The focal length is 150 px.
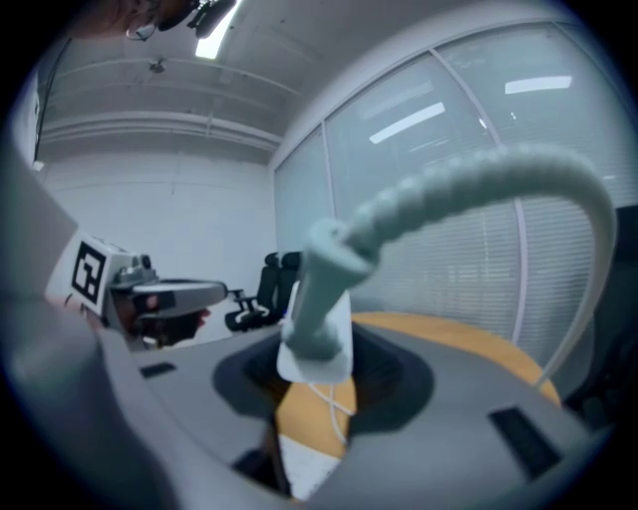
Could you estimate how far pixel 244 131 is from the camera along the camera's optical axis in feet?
4.67

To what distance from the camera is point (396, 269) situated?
2.599 ft

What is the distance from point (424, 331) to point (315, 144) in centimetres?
161.8

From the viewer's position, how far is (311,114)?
48.96 inches

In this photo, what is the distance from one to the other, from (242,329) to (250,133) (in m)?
2.33

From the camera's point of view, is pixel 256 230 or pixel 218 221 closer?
pixel 218 221

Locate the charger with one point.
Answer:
(319, 314)

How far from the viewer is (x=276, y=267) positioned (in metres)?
1.68

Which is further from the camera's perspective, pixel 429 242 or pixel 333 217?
pixel 333 217

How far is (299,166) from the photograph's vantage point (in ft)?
4.76

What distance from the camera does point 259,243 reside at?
1940mm

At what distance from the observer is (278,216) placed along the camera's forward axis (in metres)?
1.86

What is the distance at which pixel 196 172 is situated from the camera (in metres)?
1.45

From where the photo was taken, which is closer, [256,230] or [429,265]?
[429,265]

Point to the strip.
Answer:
(302,466)

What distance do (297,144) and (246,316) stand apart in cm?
177.6

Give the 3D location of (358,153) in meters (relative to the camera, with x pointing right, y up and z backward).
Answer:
(0.244, 0.673, -0.916)

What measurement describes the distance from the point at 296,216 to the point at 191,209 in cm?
131.2

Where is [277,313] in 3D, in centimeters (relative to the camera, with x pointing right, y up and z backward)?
(-42.5, -58.2, -131.7)
